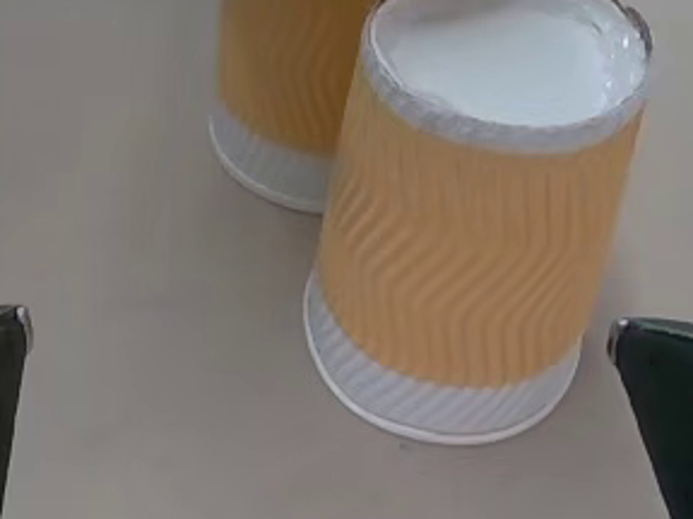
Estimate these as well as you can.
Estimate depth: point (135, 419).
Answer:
0.211 m
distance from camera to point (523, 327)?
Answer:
0.193 m
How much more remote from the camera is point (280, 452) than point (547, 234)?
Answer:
0.032 m
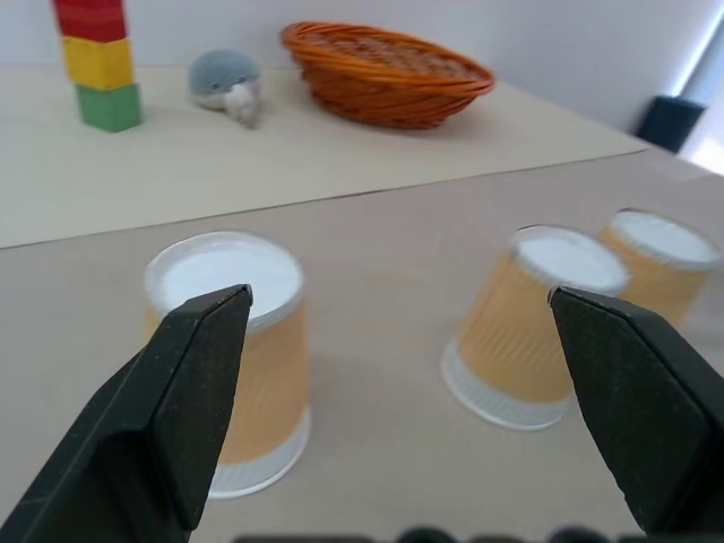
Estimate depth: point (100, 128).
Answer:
0.413 m
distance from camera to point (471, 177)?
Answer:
0.464 m
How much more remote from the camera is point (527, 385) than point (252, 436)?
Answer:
0.050 m
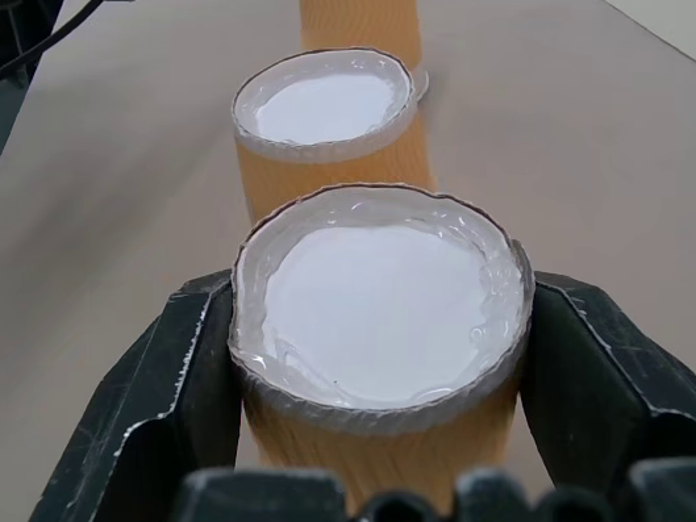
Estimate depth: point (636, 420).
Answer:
0.062 m
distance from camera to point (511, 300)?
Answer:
0.084 m
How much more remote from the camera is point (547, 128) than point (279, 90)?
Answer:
0.108 m
